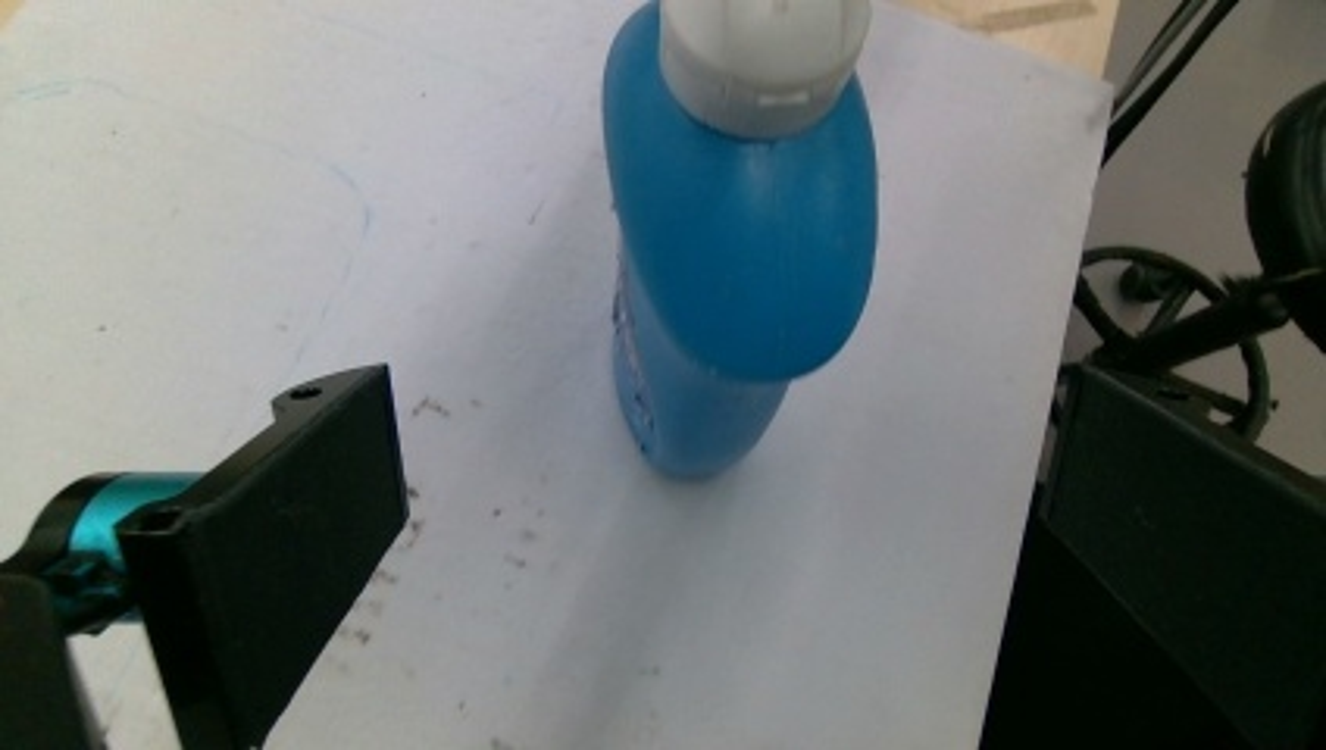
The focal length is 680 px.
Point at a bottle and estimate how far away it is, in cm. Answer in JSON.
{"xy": [739, 142], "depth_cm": 11.0}
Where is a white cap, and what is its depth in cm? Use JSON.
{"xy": [758, 54], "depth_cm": 9.7}
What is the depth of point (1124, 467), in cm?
8.4
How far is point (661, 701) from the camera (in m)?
0.248
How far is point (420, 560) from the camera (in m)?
0.257
